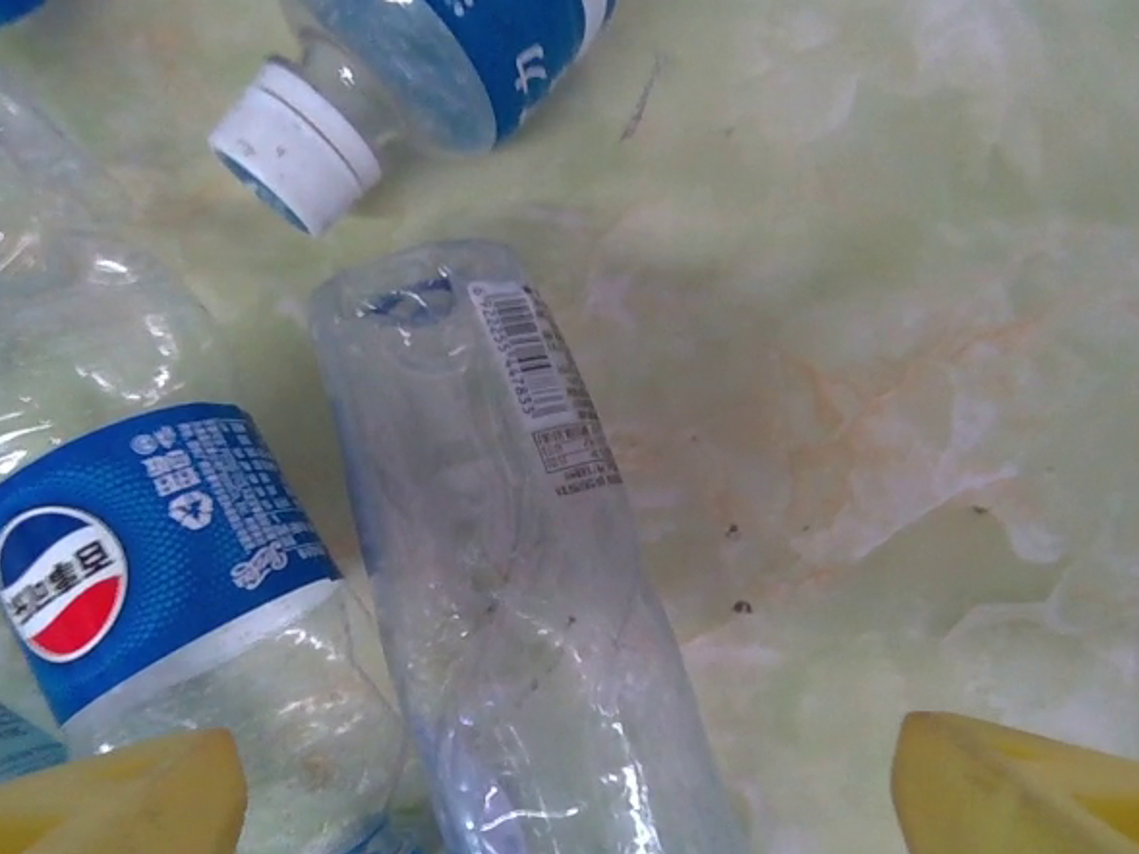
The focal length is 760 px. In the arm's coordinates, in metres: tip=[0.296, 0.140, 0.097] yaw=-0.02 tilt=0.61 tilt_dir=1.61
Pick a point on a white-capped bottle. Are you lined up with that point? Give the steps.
White-capped bottle: at (412, 78)
Where the gripper would land if lowered vertically: (577, 707)
Error right in the image ≈ -0.031 m
Error up in the image ≈ 0.125 m
Image right, in the arm's axes = (cos(yaw), sin(yaw)) = (cos(-0.02), sin(-0.02)) = (1.000, -0.020)
Image up, in the arm's axes = (-sin(yaw), cos(yaw)) = (0.020, 1.000)
Move = error right · image right + error up · image up = -0.031 · (1.000, -0.020) + 0.125 · (0.020, 1.000) = (-0.029, 0.126) m
Target = tip + move = (0.296, 0.140) + (-0.029, 0.126) = (0.267, 0.266) m
Distance to move = √((-0.029)² + 0.126²) = 0.129 m
Lined up (within 0.02 m)? 0.129 ≥ 0.02, so no
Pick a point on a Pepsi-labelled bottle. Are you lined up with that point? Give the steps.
Pepsi-labelled bottle: at (161, 582)
Where the gripper would land if lowered vertically: (577, 707)
Error right in the image ≈ -0.071 m
Error up in the image ≈ 0.024 m
Image right, in the arm's axes = (cos(yaw), sin(yaw)) = (cos(-0.02), sin(-0.02)) = (1.000, -0.020)
Image up, in the arm's axes = (-sin(yaw), cos(yaw)) = (0.020, 1.000)
Move = error right · image right + error up · image up = -0.071 · (1.000, -0.020) + 0.024 · (0.020, 1.000) = (-0.071, 0.025) m
Target = tip + move = (0.296, 0.140) + (-0.071, 0.025) = (0.225, 0.165) m
Distance to move = √((-0.071)² + 0.025²) = 0.075 m
Lined up (within 0.02 m)? 0.075 ≥ 0.02, so no
